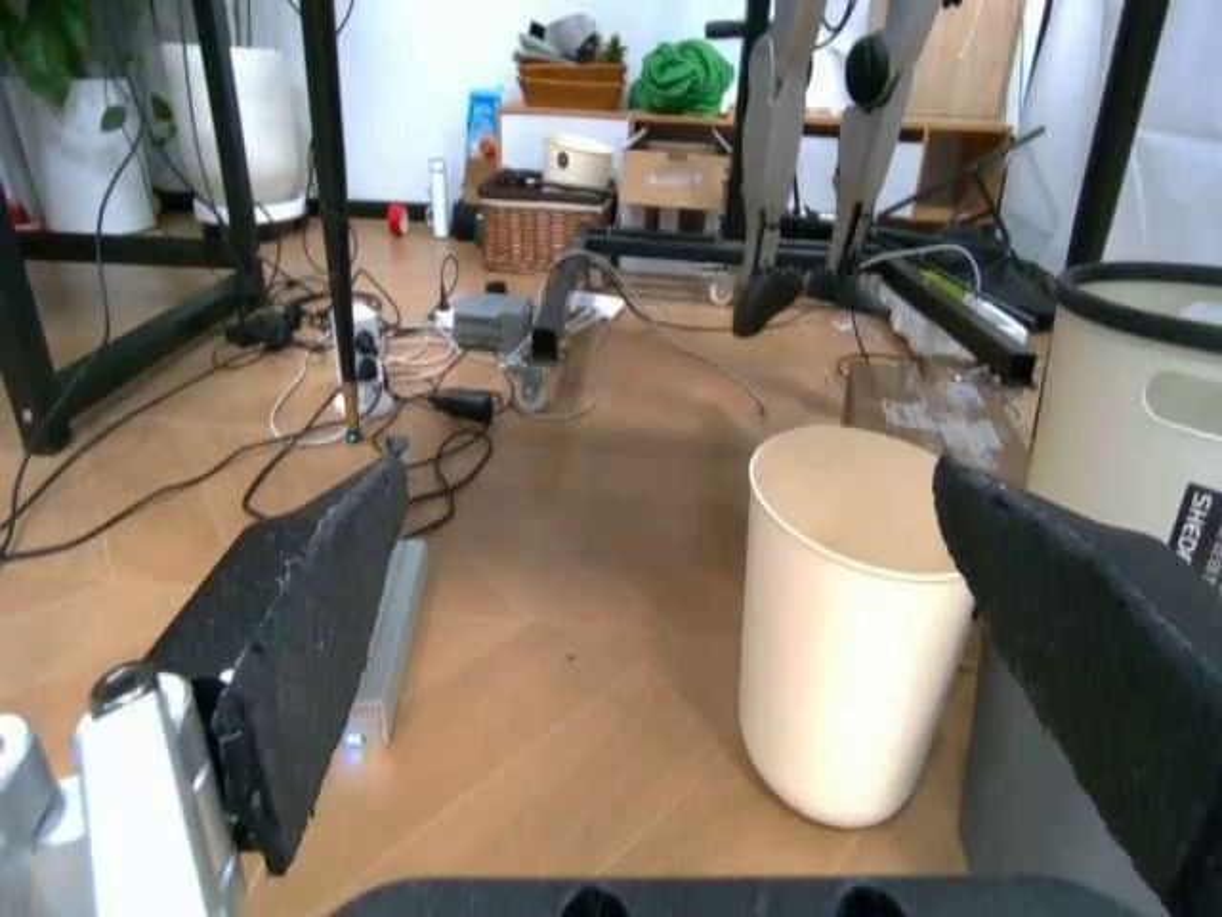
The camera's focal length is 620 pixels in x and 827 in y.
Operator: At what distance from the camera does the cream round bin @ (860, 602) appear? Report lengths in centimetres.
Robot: 49.1 cm
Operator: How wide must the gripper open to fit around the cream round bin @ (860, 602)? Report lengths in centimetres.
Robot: 19.0 cm
